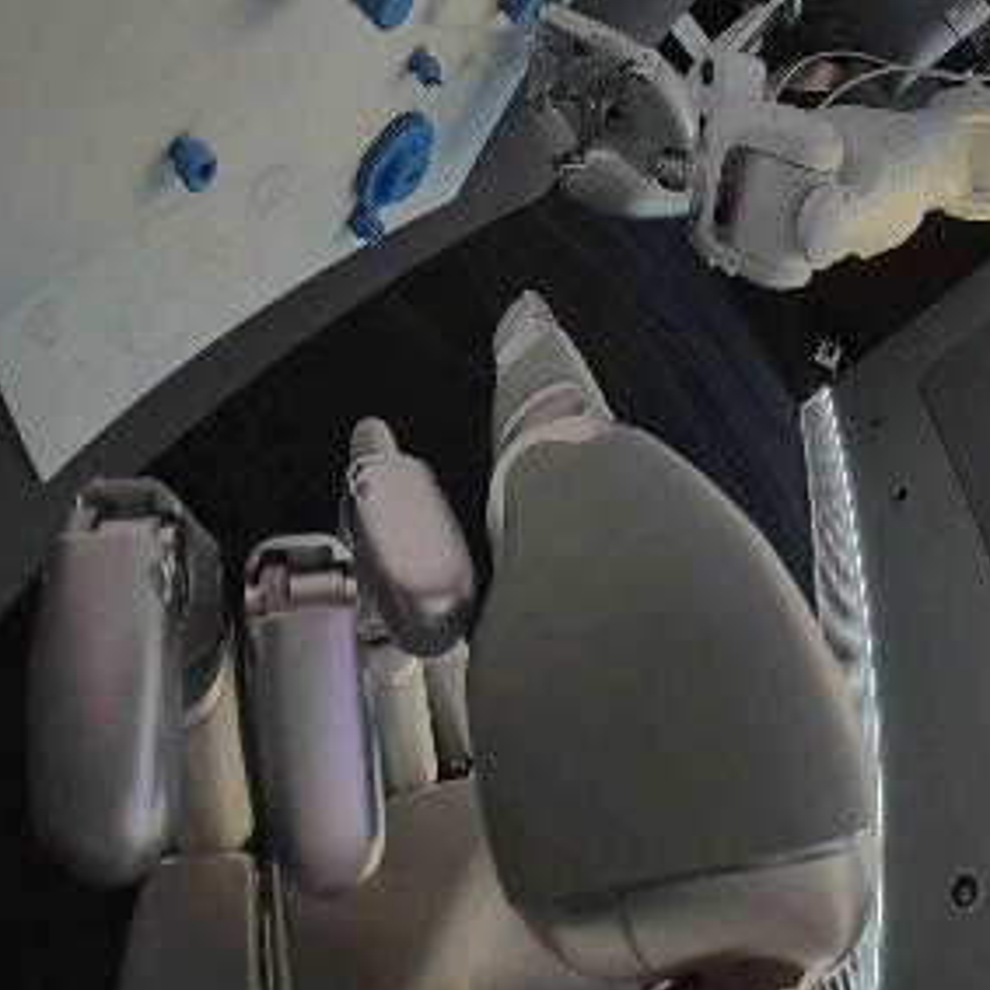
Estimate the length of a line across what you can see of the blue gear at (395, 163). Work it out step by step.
True span ≈ 7.7 cm
Edges: (352, 229), (425, 119)
Span in pixels = √((425 - 352)² + (229 - 119)²) = 132 px
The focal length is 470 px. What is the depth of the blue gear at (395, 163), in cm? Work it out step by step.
Distance = focal length · true span / span in pixels = 470 · 7.7 / 132 = 27.4 cm
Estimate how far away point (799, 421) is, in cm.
236.3
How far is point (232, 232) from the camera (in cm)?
19.4
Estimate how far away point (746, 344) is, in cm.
223.9
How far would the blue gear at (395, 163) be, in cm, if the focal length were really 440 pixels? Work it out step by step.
Distance = focal length · true span / span in pixels = 440 · 7.7 / 132 = 25.7 cm
